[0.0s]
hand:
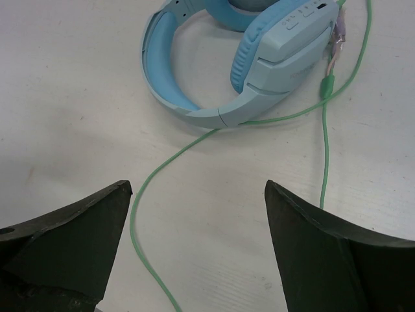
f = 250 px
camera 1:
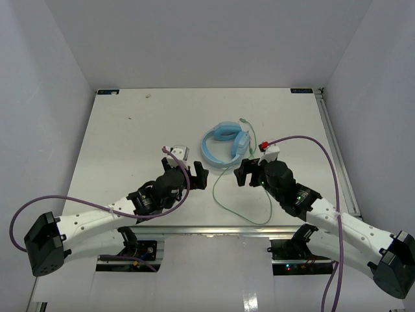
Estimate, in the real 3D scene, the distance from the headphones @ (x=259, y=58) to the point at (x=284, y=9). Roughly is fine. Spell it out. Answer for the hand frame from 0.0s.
Five centimetres
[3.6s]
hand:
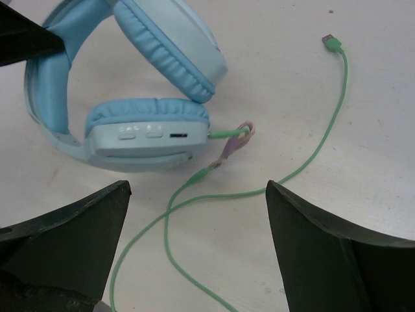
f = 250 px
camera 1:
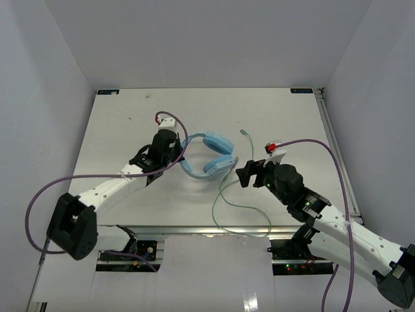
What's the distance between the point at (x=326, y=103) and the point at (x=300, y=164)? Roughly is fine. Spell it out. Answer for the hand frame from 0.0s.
Seven centimetres
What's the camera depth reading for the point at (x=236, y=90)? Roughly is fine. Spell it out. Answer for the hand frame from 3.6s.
Thirty-six centimetres
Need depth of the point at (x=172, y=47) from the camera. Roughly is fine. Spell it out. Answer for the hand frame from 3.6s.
Eighteen centimetres
